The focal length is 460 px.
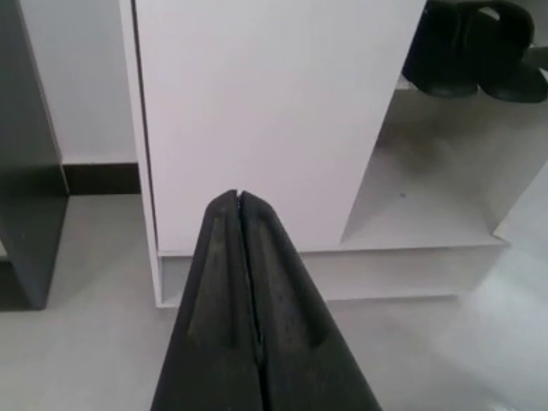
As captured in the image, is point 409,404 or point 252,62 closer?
point 252,62

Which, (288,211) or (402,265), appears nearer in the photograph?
(288,211)

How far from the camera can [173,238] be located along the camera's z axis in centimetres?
43.0

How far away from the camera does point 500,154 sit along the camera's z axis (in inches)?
19.66

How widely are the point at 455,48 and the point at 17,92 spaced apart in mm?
404

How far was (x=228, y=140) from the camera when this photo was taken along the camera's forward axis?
35.8cm

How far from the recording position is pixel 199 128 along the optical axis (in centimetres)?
34.6

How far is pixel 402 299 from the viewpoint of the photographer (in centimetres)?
58.1

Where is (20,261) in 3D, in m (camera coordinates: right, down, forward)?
(-0.250, 0.054, 0.416)

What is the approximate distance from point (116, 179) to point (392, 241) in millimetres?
360

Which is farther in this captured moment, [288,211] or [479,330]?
[479,330]

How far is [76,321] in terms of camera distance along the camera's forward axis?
0.485 m

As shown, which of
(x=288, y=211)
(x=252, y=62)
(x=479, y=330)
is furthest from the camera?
(x=479, y=330)

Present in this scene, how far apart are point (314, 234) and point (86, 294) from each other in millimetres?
275

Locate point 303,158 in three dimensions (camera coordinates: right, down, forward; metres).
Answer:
(0.022, -0.038, 0.383)

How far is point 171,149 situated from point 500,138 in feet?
1.105

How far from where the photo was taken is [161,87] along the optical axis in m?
0.316

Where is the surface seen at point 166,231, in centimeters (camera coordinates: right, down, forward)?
(-10.1, 2.4, 42.0)

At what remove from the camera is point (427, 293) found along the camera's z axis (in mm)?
572

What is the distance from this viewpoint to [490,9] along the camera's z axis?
17.50 inches

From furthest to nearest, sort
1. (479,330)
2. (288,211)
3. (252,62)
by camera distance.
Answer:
(479,330), (288,211), (252,62)

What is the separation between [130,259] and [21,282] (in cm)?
14.1

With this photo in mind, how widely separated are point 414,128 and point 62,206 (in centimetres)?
46.1
